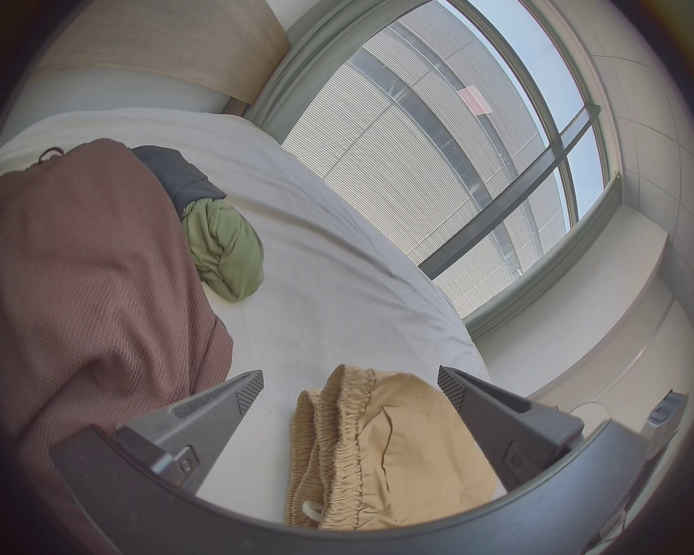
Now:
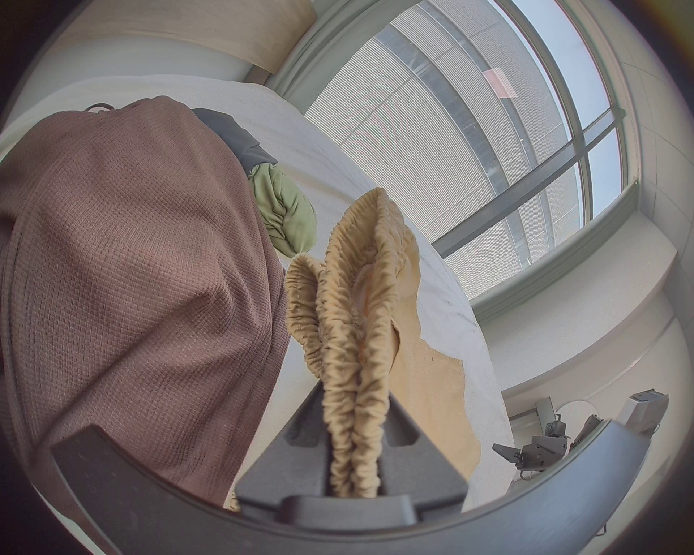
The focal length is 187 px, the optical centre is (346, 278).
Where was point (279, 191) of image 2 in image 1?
[214, 229]
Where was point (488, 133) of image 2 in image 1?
[466, 149]
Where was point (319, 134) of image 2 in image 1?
[296, 163]
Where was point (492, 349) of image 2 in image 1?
[491, 367]
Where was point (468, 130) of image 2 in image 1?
[446, 148]
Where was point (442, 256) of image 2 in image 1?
[432, 277]
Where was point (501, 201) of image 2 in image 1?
[486, 215]
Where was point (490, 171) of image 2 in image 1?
[473, 188]
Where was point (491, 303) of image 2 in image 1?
[485, 319]
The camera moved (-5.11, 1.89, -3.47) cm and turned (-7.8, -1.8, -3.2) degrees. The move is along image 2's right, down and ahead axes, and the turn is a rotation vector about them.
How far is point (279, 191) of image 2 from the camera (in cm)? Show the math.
Match in image 1: (214, 229)
Lens distortion: too large to triangulate
Depth ~ 19.9 cm
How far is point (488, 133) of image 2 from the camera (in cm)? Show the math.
Match in image 1: (466, 149)
Lens distortion: too large to triangulate
Depth ~ 84.1 cm
